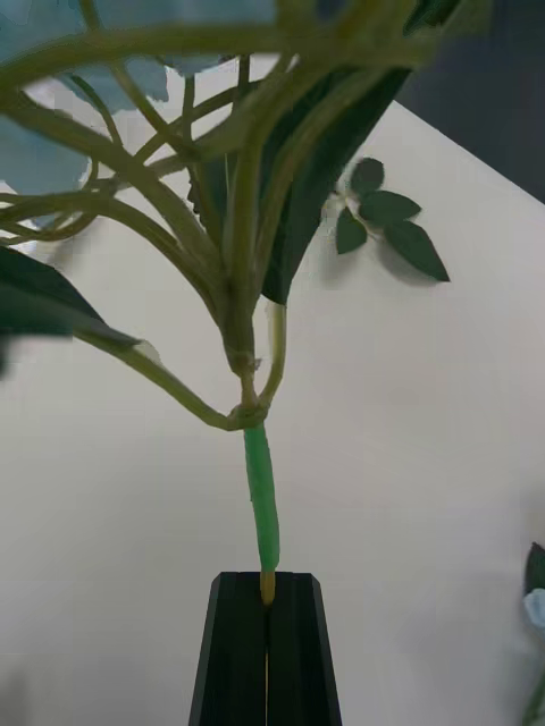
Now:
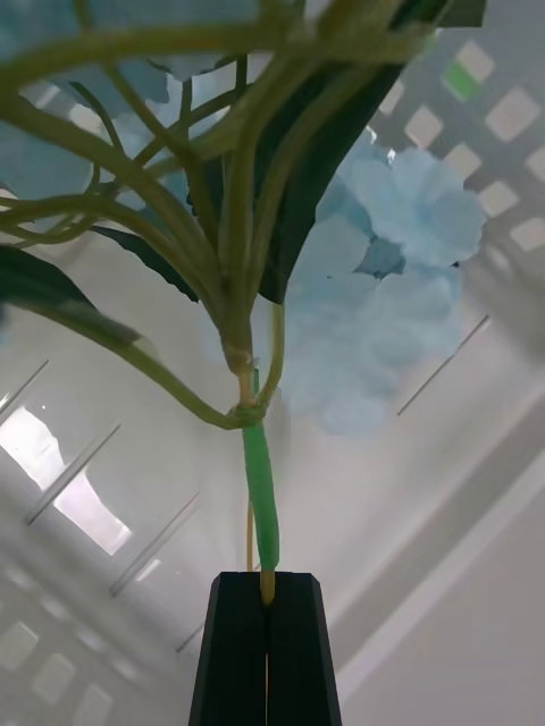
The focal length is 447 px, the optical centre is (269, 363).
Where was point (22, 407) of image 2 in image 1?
out of view
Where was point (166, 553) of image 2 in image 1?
out of view
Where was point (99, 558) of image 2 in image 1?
out of view
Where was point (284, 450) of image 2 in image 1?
out of view
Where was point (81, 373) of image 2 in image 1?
out of view
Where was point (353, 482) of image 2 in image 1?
out of view
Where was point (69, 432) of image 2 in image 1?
out of view
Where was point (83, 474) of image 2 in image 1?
out of view
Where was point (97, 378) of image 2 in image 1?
out of view
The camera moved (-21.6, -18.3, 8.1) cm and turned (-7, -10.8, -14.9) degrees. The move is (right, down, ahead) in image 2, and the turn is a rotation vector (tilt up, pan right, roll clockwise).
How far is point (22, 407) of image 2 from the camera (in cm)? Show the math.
Same point in image 1: out of view, so can't triangulate
Depth by eye ≈ 23.7 cm
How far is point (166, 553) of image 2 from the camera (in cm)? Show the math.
Same point in image 1: out of view, so can't triangulate
Depth by eye ≈ 24.3 cm
